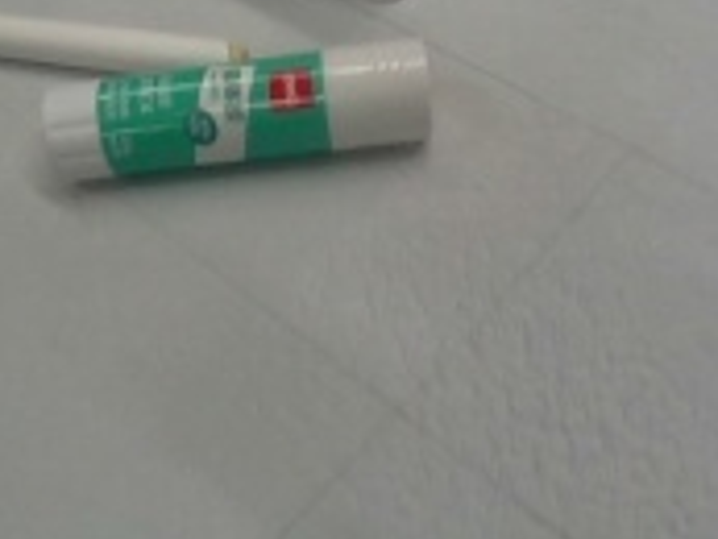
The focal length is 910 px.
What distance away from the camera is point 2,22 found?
10.26 inches

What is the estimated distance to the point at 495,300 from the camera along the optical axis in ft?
0.688

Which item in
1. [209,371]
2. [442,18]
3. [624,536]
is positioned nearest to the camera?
[624,536]

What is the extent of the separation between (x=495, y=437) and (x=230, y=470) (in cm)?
5.7

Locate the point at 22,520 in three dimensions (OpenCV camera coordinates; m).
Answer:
(-0.072, 0.054, 0.189)

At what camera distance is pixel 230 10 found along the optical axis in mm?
271

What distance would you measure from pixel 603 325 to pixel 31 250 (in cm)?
14.1

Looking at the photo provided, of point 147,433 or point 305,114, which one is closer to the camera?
point 147,433

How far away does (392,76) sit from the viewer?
21.9 centimetres

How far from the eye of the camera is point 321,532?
0.183 m

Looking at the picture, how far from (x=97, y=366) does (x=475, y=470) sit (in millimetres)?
89

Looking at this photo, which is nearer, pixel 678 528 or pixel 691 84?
pixel 678 528

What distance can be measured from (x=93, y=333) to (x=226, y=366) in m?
0.035

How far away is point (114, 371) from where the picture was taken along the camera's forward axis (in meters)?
0.207

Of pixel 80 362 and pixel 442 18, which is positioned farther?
pixel 442 18

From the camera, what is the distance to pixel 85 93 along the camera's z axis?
0.726 feet

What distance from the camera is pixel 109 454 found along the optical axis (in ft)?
0.643

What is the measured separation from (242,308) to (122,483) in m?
0.049

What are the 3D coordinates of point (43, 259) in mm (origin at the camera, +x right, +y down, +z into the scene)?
(-81, -3, 226)

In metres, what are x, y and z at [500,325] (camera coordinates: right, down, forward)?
(0.031, 0.013, 0.206)

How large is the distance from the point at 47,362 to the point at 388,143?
0.100m

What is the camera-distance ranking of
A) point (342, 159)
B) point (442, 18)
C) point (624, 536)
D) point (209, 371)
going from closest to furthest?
point (624, 536), point (209, 371), point (342, 159), point (442, 18)

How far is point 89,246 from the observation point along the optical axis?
8.93 inches
